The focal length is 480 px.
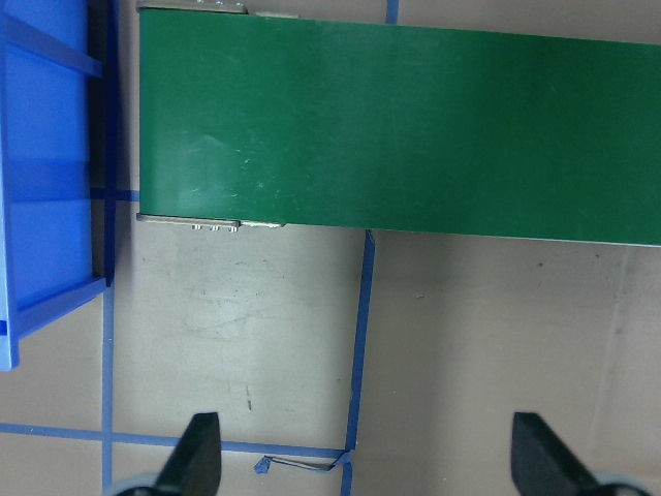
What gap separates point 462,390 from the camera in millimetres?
465

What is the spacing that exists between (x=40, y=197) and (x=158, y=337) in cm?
16.6

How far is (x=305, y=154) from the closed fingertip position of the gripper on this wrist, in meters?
0.244

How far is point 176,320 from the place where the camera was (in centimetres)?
45.4

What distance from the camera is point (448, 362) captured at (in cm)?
46.1

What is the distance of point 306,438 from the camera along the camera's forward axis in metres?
0.471

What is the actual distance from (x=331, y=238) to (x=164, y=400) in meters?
0.226

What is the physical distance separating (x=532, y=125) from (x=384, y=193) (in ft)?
0.402

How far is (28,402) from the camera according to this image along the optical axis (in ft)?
1.525

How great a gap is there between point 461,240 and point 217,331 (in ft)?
0.802

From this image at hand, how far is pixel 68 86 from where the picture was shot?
38.2cm

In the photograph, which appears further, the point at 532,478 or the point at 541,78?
the point at 541,78

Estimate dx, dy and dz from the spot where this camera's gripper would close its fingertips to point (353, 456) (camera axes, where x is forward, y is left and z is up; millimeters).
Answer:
(314, -8, -147)

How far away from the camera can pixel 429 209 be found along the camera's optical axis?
37.0 cm

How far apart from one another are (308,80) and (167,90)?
0.105m

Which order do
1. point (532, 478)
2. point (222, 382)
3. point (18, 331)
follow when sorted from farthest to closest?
point (222, 382)
point (18, 331)
point (532, 478)

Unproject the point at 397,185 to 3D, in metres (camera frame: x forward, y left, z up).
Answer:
(0.367, -0.049, 0.050)

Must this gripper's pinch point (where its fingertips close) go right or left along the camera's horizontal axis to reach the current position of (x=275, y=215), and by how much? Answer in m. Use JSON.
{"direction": "left", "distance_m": 0.057}

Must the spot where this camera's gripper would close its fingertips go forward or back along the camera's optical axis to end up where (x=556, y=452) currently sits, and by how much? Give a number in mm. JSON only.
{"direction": "back", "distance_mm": 40}

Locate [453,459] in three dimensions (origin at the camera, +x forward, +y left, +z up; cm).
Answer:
(47.6, -12.0, -20.8)

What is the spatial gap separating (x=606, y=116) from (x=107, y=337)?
18.49 inches

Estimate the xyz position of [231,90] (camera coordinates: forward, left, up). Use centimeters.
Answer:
(35.7, 7.5, 11.9)

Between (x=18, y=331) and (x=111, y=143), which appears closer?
(x=18, y=331)

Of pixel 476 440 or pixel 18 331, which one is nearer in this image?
pixel 18 331

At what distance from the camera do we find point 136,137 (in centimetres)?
42.8

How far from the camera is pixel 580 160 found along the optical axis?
0.366m

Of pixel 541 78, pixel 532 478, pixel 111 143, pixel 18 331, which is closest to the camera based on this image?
pixel 532 478
